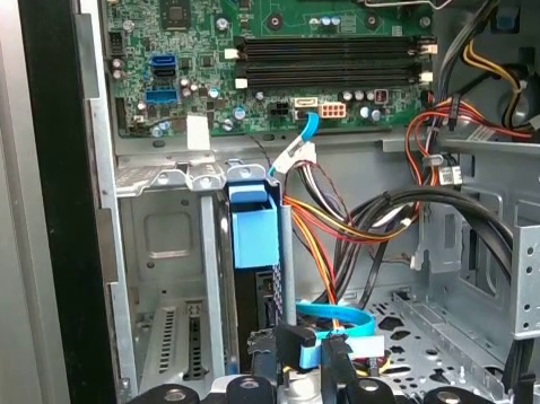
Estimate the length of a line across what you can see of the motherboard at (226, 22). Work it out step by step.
Real size ≈ 24.6 cm
Opposite edges: (106, 27), (430, 16)
Size in the image = √((430 - 106)² + (27 - 16)²) = 324 px
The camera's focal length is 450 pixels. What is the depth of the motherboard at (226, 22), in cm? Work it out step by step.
Depth = focal length · real size / size in the image = 450 · 24.6 / 324 = 34.2 cm
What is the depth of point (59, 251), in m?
0.178
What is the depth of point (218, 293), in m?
0.214
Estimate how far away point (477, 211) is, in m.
0.279
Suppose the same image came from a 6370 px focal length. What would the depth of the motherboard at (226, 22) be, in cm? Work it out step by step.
Depth = focal length · real size / size in the image = 6370 · 24.6 / 324 = 483.6 cm
